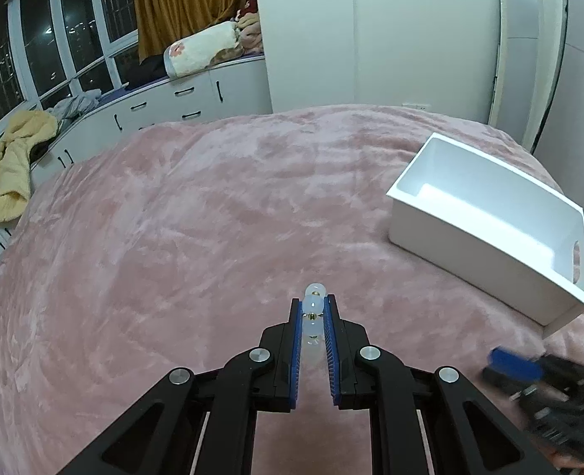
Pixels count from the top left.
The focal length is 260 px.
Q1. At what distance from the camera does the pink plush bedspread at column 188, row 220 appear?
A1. 38.8 cm.

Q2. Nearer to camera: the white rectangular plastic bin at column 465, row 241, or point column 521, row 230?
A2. The white rectangular plastic bin at column 465, row 241.

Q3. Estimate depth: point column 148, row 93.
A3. 124.6 cm.

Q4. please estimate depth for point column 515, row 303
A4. 23.2 cm.

